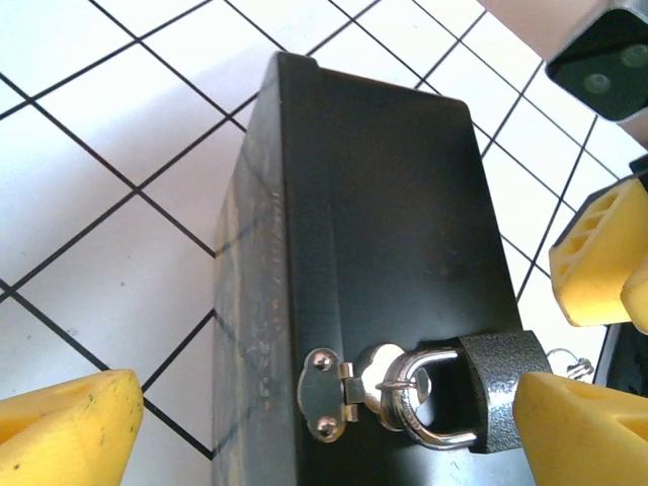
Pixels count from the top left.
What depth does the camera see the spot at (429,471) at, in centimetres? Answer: approx. 10.9 cm
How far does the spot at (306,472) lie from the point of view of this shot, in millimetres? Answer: approx. 98 mm
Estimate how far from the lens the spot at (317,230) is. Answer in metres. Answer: approx. 0.123 m
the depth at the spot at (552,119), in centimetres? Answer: approx. 48.5 cm
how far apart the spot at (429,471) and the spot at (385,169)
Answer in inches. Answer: approx. 3.7 in
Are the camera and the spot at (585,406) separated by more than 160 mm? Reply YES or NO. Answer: NO
